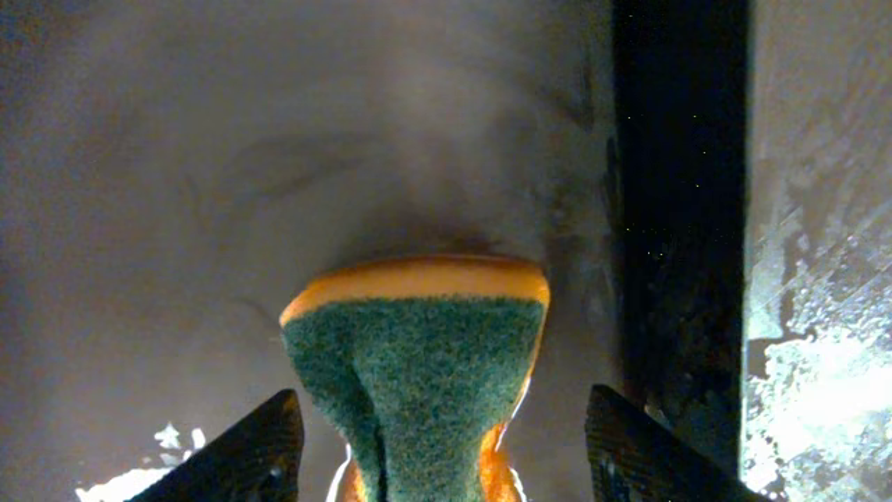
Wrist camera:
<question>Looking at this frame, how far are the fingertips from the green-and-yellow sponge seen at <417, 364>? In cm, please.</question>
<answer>1.1 centimeters</answer>
